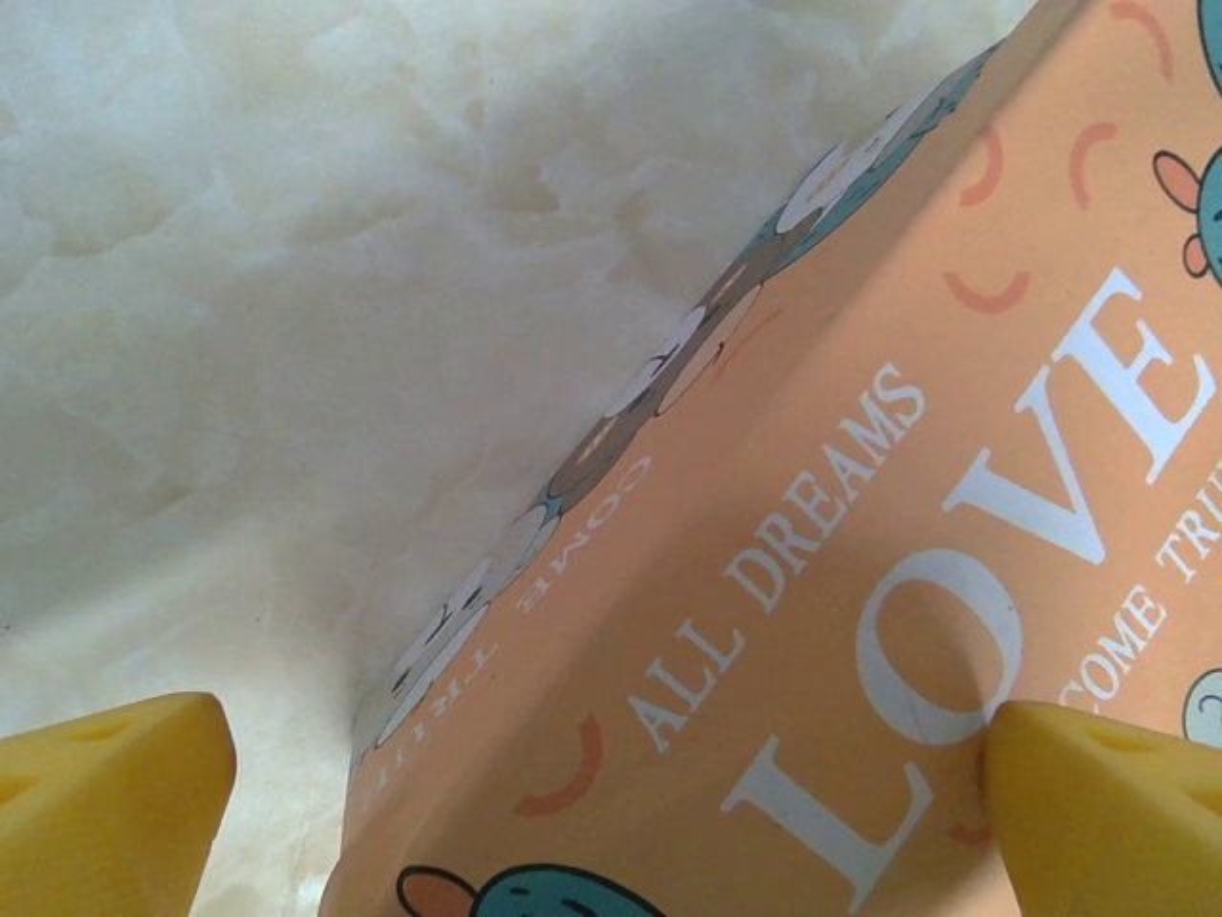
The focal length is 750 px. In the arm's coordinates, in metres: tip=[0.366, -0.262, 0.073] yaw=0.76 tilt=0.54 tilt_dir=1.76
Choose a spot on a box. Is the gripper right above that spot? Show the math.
Box: pixel (902, 491)
Where the gripper would land: (604, 739)
Error right in the picture ≈ 0.031 m
Error up in the picture ≈ 0.031 m
Picture right, in the arm's axes = (cos(yaw), sin(yaw)) = (cos(0.76), sin(0.76)) = (0.725, 0.689)
Picture up, in the arm's axes = (-sin(yaw), cos(yaw)) = (-0.689, 0.725)
Move = error right × picture right + error up × picture up = 0.031 × (0.725, 0.689) + 0.031 × (-0.689, 0.725) = (0.001, 0.044) m
New position = tip + move = (0.366, -0.262) + (0.001, 0.044) = (0.367, -0.218) m
Length of the move = √(0.001² + 0.044²) = 0.044 m
Lined up (within 0.02 m)? 0.044 ≥ 0.02, so no
